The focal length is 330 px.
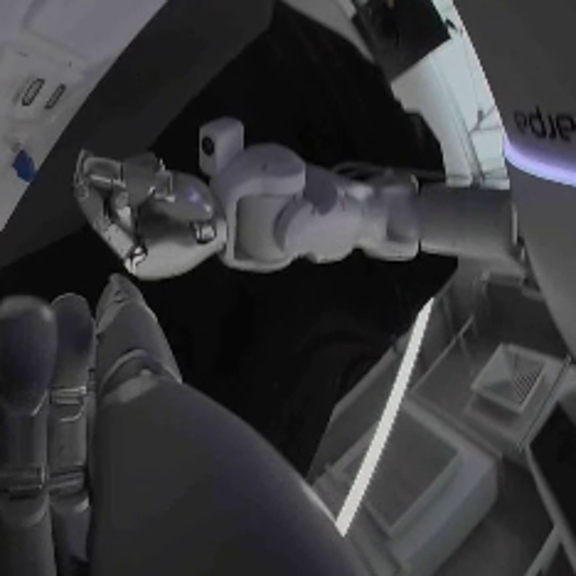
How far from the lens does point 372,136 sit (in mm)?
1577

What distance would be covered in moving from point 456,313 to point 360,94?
266.2 cm

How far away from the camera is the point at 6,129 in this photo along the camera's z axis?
0.217 meters

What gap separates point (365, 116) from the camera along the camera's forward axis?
1.555 meters

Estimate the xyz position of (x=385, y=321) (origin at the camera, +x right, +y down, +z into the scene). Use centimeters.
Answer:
(46.1, 10.8, 159.4)

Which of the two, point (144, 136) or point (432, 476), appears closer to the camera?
point (144, 136)

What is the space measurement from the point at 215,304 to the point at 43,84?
0.868m

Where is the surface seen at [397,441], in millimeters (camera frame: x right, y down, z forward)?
(1026, 1016, 2841)

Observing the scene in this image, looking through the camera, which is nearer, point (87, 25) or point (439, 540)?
point (87, 25)

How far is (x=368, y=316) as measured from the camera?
1532 mm

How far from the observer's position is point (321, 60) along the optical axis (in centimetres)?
146.4

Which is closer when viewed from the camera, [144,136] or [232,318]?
[144,136]

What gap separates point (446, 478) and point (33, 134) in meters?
2.952

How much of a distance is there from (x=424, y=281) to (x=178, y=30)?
1.552 m

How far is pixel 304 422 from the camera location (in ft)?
4.306

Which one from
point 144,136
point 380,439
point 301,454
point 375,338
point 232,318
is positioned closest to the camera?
point 144,136

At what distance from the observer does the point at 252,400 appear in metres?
1.152

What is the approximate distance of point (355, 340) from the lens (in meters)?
1.493

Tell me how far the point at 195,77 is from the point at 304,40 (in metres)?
1.039

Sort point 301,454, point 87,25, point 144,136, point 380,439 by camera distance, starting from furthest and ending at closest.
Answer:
point 380,439 → point 301,454 → point 144,136 → point 87,25

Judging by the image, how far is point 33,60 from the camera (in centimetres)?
18.5

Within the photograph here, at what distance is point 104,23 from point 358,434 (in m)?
3.060

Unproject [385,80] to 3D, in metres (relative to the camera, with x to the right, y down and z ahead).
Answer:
(0.500, -0.790, 1.554)
